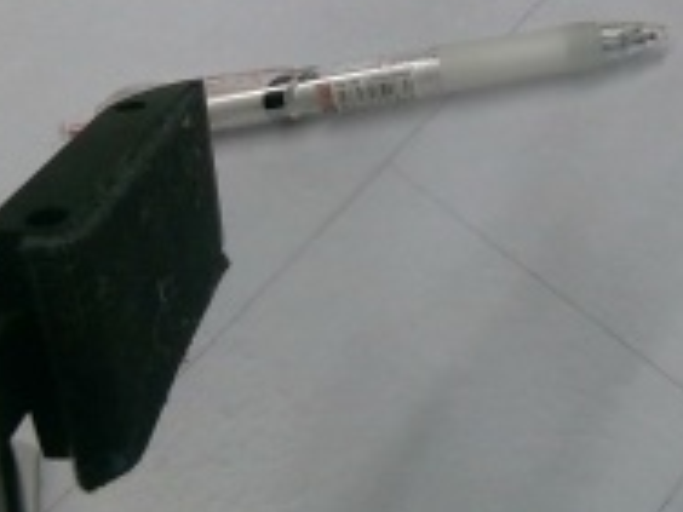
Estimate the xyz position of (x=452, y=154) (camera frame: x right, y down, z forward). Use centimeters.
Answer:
(2.6, -2.4, 18.4)

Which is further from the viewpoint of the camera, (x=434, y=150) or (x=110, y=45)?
(x=110, y=45)

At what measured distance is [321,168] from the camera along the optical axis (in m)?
0.191

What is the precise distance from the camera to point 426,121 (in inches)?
7.44

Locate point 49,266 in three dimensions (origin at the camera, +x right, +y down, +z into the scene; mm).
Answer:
(-27, 1, 77)

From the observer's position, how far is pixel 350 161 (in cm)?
19.0

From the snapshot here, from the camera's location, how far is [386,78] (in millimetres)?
186

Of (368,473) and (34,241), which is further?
(368,473)

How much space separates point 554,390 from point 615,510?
0.025 meters

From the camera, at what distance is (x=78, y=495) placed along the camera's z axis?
177mm

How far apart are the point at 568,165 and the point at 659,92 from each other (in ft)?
0.093

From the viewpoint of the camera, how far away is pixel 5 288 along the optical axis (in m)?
0.080

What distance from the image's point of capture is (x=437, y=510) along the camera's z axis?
15.7cm

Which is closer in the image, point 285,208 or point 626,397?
point 626,397

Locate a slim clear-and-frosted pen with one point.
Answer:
(419, 74)

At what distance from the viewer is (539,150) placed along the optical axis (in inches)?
7.04

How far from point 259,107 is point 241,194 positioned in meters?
0.022
